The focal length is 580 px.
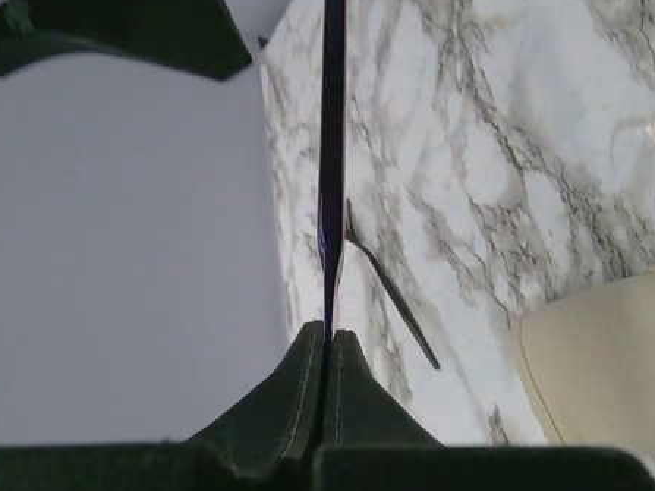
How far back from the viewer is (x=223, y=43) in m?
0.186

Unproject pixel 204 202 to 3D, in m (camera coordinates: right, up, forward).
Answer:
(-0.155, 0.053, 0.738)

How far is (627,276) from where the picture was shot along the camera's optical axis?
0.309 meters

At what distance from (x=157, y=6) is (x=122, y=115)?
1.878 ft

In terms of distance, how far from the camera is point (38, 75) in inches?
27.18

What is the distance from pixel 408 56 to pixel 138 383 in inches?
17.02

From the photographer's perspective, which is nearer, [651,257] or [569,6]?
[651,257]

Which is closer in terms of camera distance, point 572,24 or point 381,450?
point 381,450

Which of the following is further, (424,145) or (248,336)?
(248,336)

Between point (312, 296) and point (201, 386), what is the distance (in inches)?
6.36

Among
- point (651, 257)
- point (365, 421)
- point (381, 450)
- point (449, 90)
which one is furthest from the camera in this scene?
point (449, 90)

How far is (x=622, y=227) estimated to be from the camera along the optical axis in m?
0.314

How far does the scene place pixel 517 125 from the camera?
0.391 meters

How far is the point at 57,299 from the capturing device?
613 mm

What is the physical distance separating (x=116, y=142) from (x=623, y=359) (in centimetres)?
61.8

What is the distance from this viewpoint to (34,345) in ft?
1.924

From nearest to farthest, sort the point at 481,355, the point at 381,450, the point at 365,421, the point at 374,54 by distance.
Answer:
the point at 381,450, the point at 365,421, the point at 481,355, the point at 374,54

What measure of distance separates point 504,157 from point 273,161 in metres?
0.436

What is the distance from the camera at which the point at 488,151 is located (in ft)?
1.361

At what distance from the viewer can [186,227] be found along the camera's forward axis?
0.715m

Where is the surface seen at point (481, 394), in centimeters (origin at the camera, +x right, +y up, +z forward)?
(11.1, -10.8, 40.4)

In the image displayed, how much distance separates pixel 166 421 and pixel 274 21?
573mm

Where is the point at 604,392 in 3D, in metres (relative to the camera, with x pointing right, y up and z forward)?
(0.144, -0.076, 0.287)
